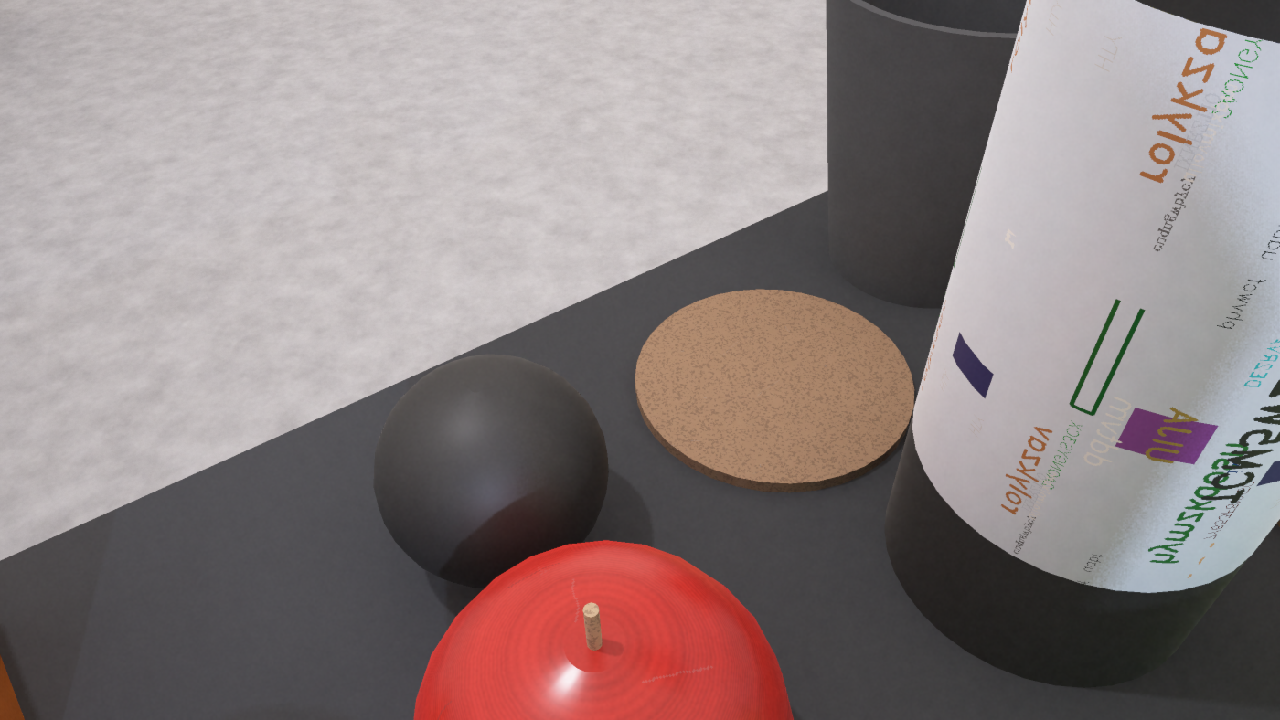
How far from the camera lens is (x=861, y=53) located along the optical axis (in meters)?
0.252

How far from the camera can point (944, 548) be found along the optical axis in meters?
0.201

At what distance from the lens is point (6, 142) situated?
217.8 centimetres

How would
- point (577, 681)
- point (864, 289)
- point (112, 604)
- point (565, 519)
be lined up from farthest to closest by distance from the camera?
point (864, 289), point (112, 604), point (565, 519), point (577, 681)

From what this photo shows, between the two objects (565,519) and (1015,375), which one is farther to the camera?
(565,519)

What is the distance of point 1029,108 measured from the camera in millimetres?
143

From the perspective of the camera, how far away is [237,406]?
1.500 m

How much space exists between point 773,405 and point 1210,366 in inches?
5.45

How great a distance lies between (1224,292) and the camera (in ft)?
0.424

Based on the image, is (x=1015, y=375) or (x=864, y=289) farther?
(x=864, y=289)

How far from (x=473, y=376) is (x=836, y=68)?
5.87 inches

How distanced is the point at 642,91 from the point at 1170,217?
2.283 meters

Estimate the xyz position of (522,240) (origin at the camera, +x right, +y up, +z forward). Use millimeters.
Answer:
(-242, 246, 1834)

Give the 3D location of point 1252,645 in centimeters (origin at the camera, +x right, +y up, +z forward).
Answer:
(14.6, -6.8, 21.2)

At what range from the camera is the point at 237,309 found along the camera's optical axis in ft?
5.541

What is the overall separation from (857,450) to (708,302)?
7.7 centimetres

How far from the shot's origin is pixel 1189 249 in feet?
0.420
